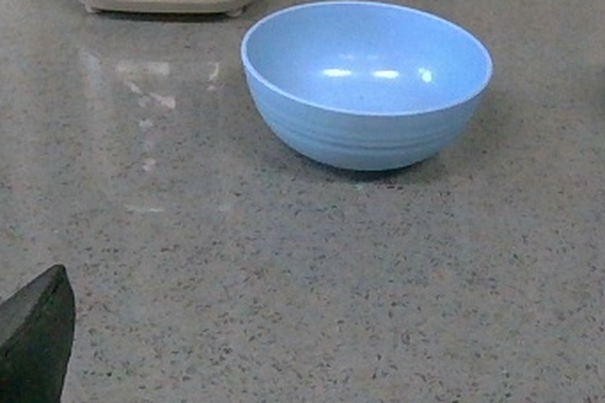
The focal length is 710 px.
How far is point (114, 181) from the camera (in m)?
0.367
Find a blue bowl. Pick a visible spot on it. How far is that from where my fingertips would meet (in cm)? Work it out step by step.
Where the fingertips would meet: at (357, 293), depth ≈ 10.2 cm
Blue bowl: at (364, 87), depth ≈ 44.5 cm
Ahead = object depth − fingertip depth = 44.5 − 10.2 = 34.3 cm
Right of the fingertips ≈ 3.4 cm
Down from the fingertips ≈ -5.6 cm
Total distance = √(ahead² + right² + down²) = √(34.3² + 3.4² + (-5.6)²) = 34.9 cm
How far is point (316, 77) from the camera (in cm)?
43.9
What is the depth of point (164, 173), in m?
0.375
